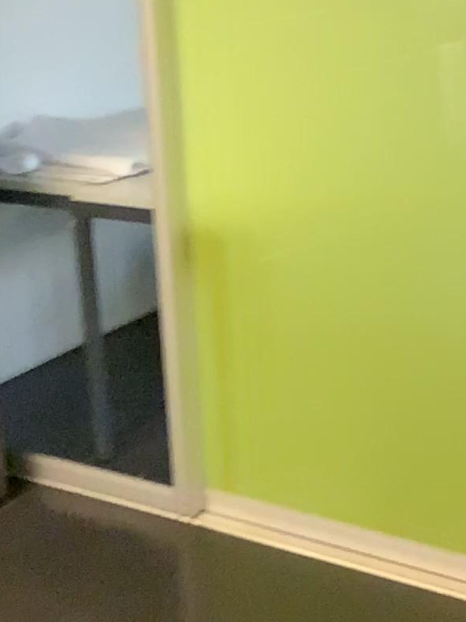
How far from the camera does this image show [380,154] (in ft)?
8.06

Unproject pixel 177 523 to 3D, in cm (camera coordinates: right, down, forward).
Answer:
(-13, 50, 299)

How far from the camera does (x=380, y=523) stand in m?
2.73

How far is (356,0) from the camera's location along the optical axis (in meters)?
2.39

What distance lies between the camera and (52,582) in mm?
2786

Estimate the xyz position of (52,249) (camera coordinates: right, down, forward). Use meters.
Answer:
(-0.56, -0.19, 4.00)

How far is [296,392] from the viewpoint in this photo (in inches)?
108

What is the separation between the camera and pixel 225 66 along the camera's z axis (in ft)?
8.53

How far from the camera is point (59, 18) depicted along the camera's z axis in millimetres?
3871

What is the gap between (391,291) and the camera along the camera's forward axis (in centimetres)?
254

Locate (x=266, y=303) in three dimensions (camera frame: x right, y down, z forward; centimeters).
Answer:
(7, -2, 272)

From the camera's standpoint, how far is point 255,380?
2.80 meters
